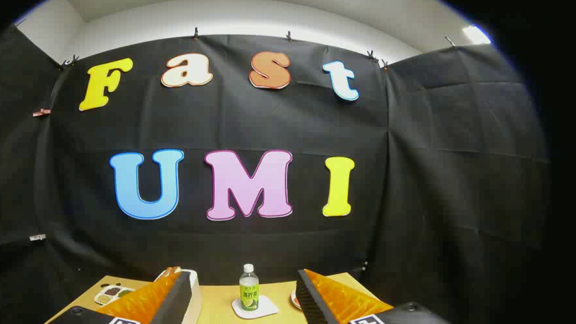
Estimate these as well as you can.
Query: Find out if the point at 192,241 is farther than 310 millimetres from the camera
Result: yep
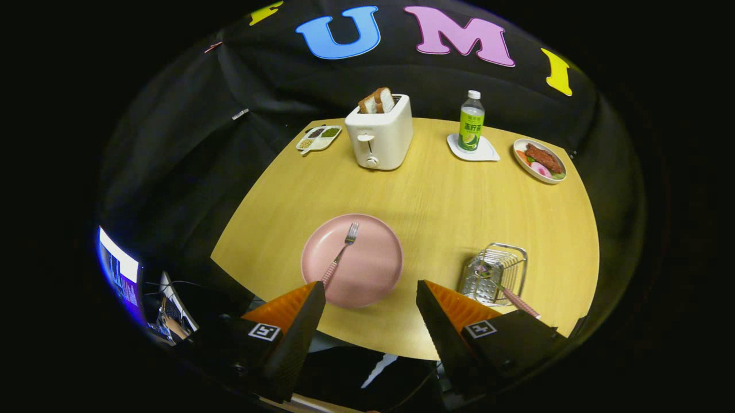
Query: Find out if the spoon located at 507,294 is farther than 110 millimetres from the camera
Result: yep
